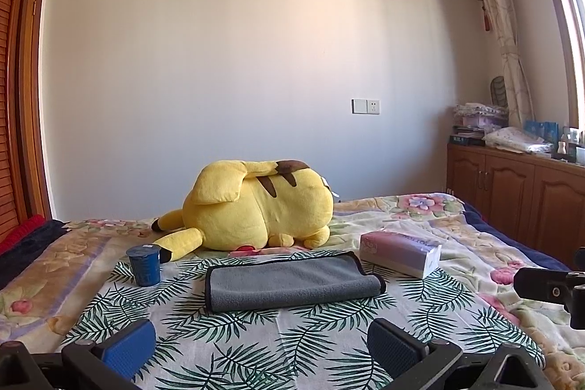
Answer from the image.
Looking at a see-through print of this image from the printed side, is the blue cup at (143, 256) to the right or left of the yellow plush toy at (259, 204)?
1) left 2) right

1) left

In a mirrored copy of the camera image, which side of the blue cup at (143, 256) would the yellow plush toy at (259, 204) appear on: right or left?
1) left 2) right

1) left

